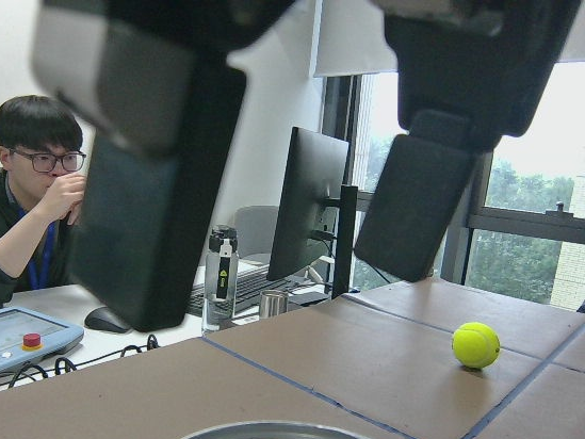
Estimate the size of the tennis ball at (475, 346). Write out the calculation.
Actual size ≈ 6.7 cm
Edge pixels: (475, 322), (475, 368)
Size in the image = 368 − 322 = 46 px
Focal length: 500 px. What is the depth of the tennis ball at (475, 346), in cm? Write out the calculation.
Depth = focal length × actual size ÷ size in the image = 500 × 6.7 ÷ 46 = 72.8 cm
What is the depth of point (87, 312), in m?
1.148
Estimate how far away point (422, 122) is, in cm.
12.6
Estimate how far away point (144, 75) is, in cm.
7.8
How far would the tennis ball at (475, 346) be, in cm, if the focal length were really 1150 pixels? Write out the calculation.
Depth = focal length × actual size ÷ size in the image = 1150 × 6.7 ÷ 46 = 167.5 cm
